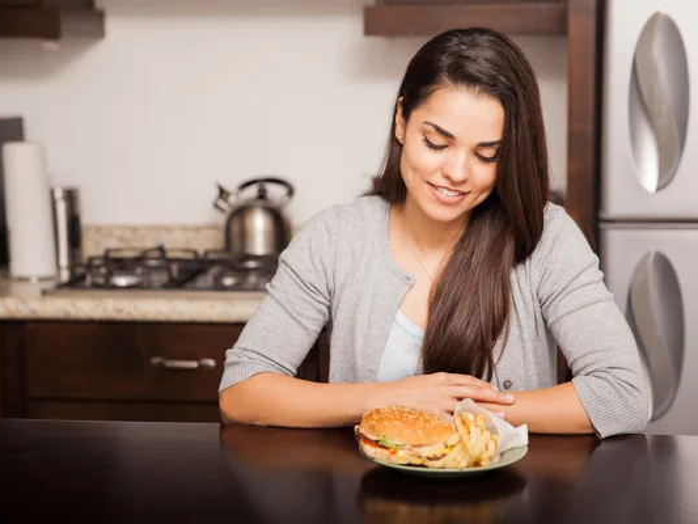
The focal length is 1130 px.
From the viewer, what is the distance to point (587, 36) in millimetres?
2755

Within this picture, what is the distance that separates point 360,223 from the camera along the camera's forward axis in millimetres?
2027

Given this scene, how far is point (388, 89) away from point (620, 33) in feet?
2.74

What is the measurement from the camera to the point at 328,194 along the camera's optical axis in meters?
3.38

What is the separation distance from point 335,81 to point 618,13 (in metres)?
0.95

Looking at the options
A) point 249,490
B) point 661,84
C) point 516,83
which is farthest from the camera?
point 661,84

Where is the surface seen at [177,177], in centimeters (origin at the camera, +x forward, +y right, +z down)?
(343, -52, -26)

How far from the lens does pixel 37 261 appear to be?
313cm

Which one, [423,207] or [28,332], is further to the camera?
[28,332]

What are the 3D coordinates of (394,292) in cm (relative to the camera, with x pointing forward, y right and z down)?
(197, 8, 5)

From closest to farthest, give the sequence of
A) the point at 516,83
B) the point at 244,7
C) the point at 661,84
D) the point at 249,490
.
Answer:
the point at 249,490 < the point at 516,83 < the point at 661,84 < the point at 244,7

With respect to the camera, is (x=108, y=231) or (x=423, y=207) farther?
(x=108, y=231)

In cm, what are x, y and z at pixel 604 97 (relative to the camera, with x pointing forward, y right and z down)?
(272, 62, -40)

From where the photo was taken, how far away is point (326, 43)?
331 centimetres

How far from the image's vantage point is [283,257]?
198 cm

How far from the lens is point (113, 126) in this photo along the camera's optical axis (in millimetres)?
3440

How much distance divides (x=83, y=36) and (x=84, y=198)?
1.62ft

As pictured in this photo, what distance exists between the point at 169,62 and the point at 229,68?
0.60 ft

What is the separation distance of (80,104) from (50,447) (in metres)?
2.01

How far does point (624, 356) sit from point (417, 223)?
45cm

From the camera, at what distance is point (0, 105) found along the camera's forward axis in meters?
3.46

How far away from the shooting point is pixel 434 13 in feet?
9.53

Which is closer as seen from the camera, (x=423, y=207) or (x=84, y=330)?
(x=423, y=207)
